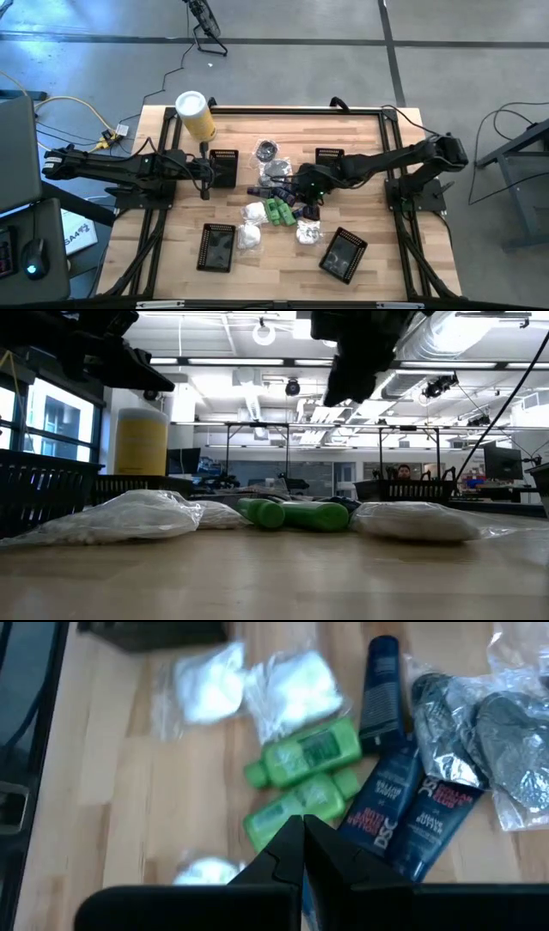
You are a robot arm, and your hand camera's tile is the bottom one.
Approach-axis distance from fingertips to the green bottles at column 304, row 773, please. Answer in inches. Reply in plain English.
Along where the gripper points, the separation between its tips and the green bottles at column 304, row 773 is 4.9 in.

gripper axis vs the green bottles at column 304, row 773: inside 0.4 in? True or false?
false

